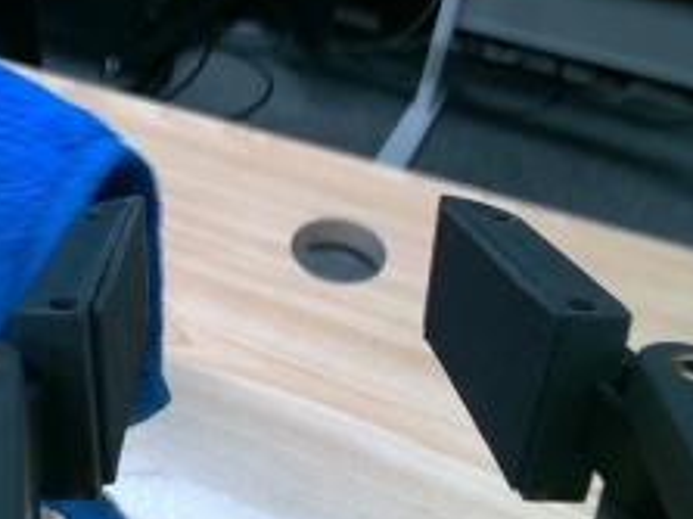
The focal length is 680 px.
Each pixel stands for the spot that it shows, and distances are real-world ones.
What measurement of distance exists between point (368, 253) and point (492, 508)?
5.52 inches

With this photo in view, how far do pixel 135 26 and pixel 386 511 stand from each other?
146.6 centimetres

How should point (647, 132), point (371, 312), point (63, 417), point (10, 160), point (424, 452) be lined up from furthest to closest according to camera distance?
point (647, 132)
point (371, 312)
point (424, 452)
point (10, 160)
point (63, 417)

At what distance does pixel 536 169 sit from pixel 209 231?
53.03 inches

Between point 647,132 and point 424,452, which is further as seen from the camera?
point 647,132

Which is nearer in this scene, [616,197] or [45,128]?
[45,128]

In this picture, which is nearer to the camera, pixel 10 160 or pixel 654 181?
pixel 10 160

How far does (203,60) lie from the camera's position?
174.6cm

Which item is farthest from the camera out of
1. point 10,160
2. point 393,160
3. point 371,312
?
point 393,160

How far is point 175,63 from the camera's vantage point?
170.7 centimetres

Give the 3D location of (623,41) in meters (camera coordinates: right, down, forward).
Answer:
(0.558, -0.449, 1.471)

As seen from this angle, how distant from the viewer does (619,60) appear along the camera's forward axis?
149.8 centimetres

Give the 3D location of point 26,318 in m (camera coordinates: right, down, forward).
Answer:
(-0.033, 0.006, 0.066)

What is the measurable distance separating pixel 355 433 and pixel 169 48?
154.7cm

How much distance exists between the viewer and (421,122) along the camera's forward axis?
1592 millimetres

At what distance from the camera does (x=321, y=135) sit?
1574 mm

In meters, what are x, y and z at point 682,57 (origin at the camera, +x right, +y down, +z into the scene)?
(0.664, -0.410, 1.462)

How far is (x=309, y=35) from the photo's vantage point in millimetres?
1571

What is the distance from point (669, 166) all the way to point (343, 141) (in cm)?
74.9

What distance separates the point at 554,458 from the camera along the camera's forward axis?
8.2cm

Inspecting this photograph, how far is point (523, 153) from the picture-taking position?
5.345ft

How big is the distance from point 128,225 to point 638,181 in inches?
65.64

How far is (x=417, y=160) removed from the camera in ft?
5.077
